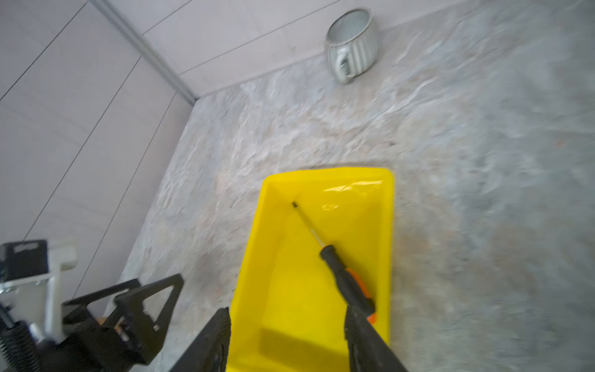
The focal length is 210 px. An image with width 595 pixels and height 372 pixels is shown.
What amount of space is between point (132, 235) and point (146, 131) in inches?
11.13

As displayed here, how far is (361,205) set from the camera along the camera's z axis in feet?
1.012

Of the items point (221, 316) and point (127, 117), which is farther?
point (127, 117)

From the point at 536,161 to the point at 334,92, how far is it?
31.5 cm

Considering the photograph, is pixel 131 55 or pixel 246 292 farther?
pixel 131 55

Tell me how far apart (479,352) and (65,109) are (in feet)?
2.721

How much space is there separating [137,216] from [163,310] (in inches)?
17.68

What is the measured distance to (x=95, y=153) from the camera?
1.717 feet

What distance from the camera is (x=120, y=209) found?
21.83 inches

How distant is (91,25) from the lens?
52.4 centimetres

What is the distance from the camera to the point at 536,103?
0.869ft

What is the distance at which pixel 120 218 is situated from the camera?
0.553 m

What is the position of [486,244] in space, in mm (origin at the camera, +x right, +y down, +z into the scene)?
(217, 55, 232)

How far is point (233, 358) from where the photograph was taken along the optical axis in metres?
0.255

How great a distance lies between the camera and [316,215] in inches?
13.24

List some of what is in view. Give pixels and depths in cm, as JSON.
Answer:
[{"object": "yellow bin", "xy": [254, 258], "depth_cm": 29.7}, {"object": "screwdriver", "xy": [344, 276], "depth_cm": 26.8}]

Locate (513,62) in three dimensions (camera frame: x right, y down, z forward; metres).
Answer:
(0.317, -0.172, 0.298)

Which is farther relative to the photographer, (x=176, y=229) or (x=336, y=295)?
(x=176, y=229)
